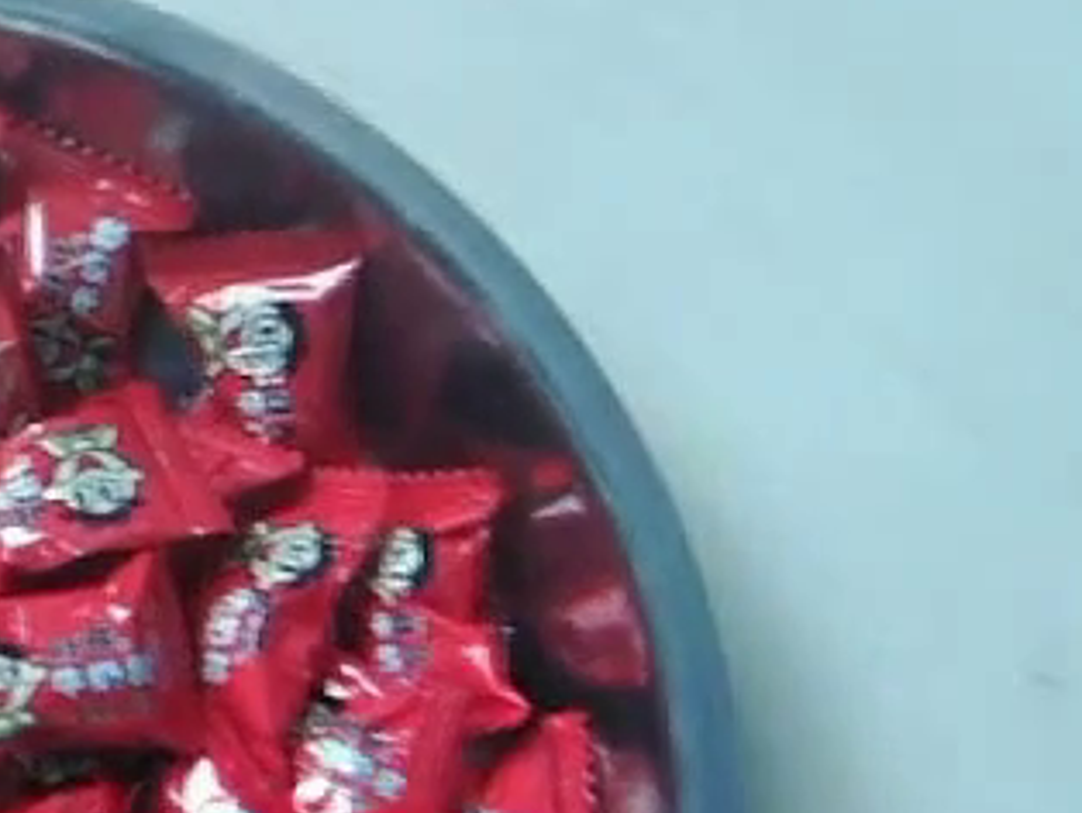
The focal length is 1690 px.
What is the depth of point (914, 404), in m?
0.27
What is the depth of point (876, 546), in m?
0.26
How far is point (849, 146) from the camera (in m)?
0.27
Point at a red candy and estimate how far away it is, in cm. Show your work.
Pixel: (263, 301)
Endpoints: (253, 235), (253, 432)
Span in pixels = 432 - 235 = 197 px
Physical span ≈ 2.7 cm
Distance = focal length * physical span / span in pixels = 1690 * 2.7 / 197 = 23.2 cm
